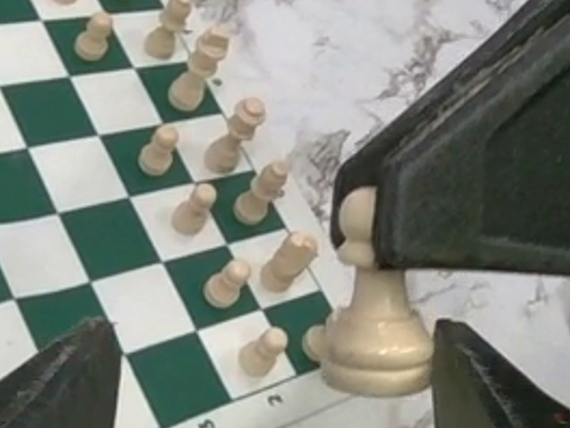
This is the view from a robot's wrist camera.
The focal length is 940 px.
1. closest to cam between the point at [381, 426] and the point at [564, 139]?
point at [564, 139]
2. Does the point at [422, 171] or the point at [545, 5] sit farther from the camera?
point at [545, 5]
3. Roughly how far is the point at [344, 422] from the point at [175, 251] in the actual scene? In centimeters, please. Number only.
11.3
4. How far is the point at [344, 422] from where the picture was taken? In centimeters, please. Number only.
43.9
